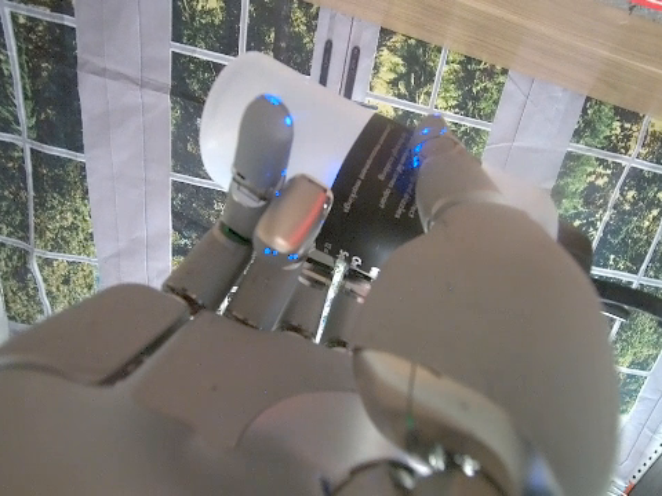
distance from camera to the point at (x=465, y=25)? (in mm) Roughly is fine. It's 404 mm away.
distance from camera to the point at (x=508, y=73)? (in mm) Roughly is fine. It's 520 mm away.
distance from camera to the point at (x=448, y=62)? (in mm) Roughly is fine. It's 518 mm away.
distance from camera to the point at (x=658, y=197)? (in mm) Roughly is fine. It's 574 mm away.
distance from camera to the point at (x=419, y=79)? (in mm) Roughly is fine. It's 525 mm away.
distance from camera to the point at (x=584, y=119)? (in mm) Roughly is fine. It's 538 mm away.
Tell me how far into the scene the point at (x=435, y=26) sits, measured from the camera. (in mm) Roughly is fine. Close to 439 mm.
